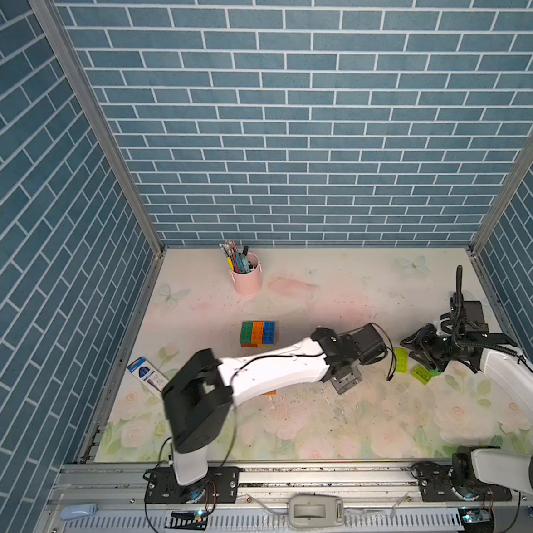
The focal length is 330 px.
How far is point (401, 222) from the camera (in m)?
1.192
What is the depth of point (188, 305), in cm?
107.5
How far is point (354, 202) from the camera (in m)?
1.121
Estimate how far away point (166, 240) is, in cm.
124.3
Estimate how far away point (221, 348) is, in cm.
100.0
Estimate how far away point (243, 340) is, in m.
0.957
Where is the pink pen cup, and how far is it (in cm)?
(246, 271), 104.1 cm
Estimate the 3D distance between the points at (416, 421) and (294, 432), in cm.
31.1
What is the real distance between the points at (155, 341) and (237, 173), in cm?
56.5
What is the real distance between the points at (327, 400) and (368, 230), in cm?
62.2
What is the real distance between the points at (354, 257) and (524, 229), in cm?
52.9
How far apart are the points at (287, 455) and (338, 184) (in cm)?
78.2
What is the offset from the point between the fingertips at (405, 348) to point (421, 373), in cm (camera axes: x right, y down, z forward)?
5.3, 7.5, 3.1
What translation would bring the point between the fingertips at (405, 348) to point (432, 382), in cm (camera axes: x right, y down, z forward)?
8.4, 10.0, 3.3
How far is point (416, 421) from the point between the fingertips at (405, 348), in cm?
18.4
